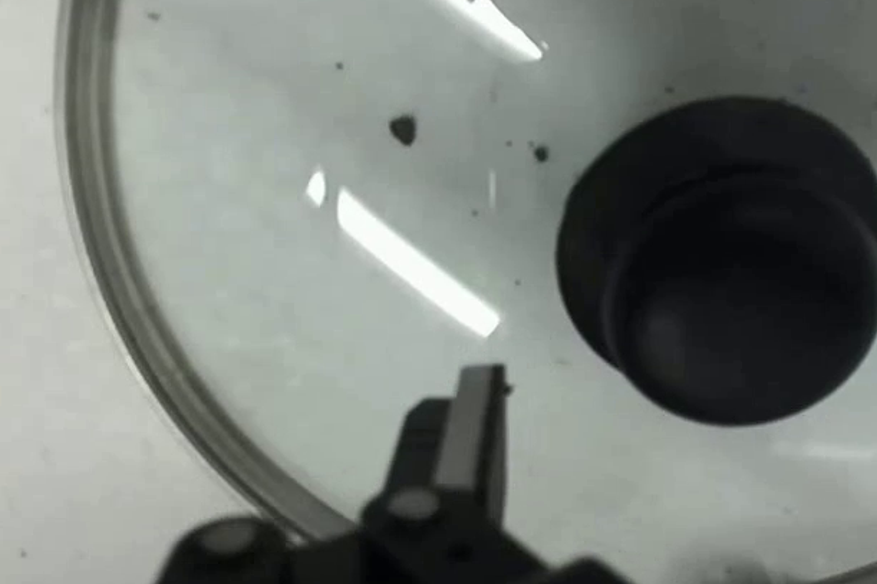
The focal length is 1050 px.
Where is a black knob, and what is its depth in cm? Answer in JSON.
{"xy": [722, 228], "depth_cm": 16.7}
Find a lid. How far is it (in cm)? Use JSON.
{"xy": [754, 96], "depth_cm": 21.2}
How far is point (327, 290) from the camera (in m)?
0.230
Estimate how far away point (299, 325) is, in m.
0.233
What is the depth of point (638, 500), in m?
0.261
